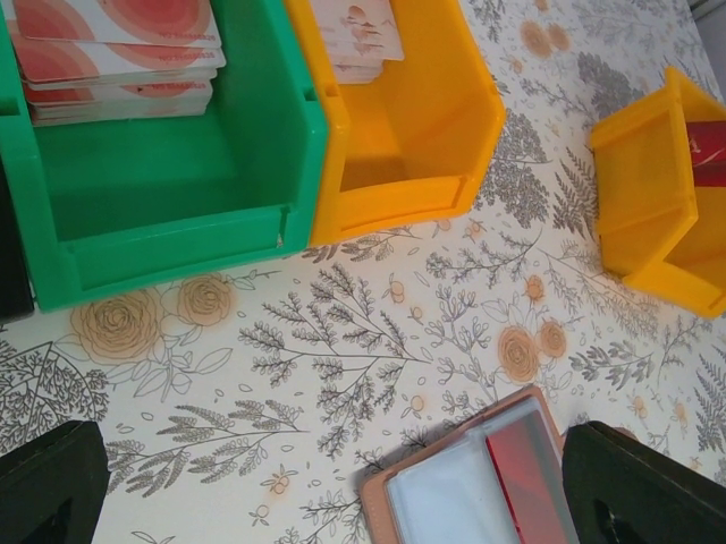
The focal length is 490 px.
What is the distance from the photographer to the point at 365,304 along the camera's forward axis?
0.292 meters

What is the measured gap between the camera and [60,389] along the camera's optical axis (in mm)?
198

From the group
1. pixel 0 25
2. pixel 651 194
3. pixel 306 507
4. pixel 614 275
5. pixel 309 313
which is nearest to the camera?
pixel 0 25

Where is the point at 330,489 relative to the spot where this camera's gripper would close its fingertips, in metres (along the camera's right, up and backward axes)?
(-0.012, -0.077, -0.156)

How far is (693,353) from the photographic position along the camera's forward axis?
0.472 metres

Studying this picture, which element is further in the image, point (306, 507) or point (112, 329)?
point (306, 507)

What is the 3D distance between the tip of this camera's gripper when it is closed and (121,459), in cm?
15.4

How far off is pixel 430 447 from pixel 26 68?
268 millimetres

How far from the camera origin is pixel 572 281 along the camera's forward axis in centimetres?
40.3

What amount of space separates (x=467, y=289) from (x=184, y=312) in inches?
7.49

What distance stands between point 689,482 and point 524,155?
14.86 inches

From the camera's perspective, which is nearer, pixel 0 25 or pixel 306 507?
pixel 0 25

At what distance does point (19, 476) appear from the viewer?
6.7cm

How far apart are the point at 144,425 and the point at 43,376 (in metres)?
0.047

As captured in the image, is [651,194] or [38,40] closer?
[38,40]

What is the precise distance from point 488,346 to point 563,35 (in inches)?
13.74

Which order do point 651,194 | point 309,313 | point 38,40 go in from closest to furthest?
1. point 38,40
2. point 309,313
3. point 651,194

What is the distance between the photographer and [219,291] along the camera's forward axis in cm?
24.6

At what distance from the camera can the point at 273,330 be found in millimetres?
256

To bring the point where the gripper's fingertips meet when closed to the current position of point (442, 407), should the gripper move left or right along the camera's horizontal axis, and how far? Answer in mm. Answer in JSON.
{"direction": "right", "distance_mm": 53}

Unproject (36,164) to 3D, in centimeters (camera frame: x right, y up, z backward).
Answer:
(-10.3, 3.4, -14.6)

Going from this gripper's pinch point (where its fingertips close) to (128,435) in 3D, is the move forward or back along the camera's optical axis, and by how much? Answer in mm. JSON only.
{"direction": "forward", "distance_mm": 112}

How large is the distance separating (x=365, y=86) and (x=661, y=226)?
0.248 meters

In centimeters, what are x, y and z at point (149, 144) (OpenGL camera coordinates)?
(-11.0, 6.5, -24.3)

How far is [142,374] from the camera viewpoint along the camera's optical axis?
21.6cm

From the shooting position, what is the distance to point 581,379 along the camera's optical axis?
0.379 m

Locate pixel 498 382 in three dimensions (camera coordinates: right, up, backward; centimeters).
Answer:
(8.9, -7.3, -33.3)
